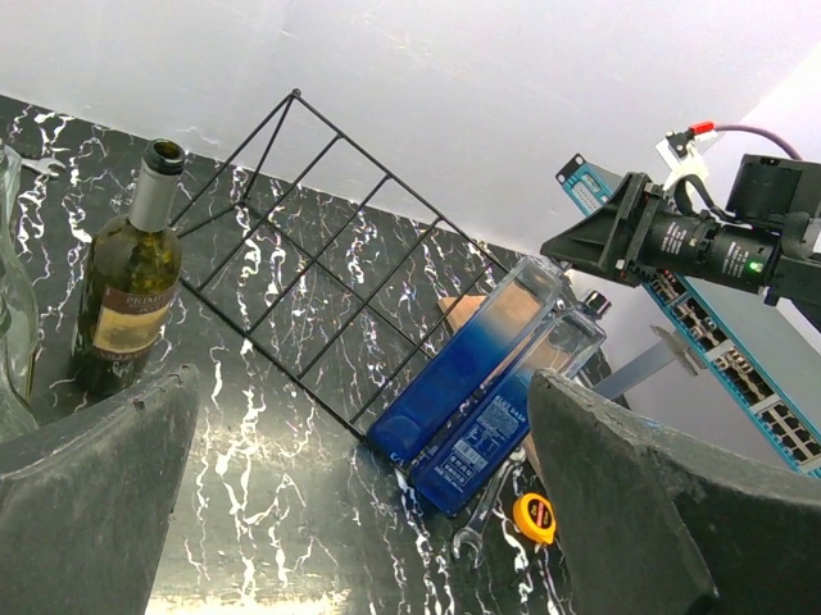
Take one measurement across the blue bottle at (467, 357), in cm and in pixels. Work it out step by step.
Actual span ≈ 6.0 cm
Edges: (449, 341), (488, 376)
Span in the image = √((488 − 449)² + (376 − 341)²) = 52 px
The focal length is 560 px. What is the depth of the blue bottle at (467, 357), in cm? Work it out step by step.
Distance = focal length × actual span / span in the image = 560 × 6.0 / 52 = 64.6 cm
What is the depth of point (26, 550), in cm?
7.6
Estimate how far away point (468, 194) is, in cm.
102.8
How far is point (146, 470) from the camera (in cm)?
11.7
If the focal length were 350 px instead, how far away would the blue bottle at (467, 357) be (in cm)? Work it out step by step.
Distance = focal length × actual span / span in the image = 350 × 6.0 / 52 = 40.4 cm
